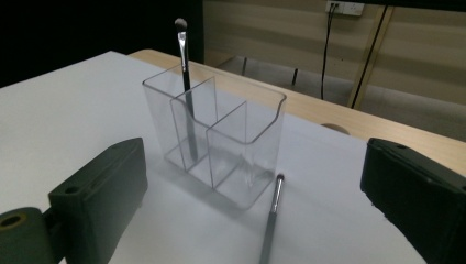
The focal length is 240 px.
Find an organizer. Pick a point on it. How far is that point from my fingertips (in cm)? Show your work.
Where the fingertips would meet: pixel (251, 149), depth ≈ 11.2 cm
Organizer: pixel (219, 123), depth ≈ 21.1 cm
Ahead = object depth − fingertip depth = 21.1 − 11.2 = 9.9 cm
Right of the fingertips ≈ -2.0 cm
Down from the fingertips ≈ -1.6 cm
Total distance = √(ahead² + right² + down²) = √(9.9² + (-2.0)² + (-1.6)²) = 10.2 cm
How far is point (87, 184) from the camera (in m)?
0.062
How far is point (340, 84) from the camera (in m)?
1.781
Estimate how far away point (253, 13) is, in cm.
143.1
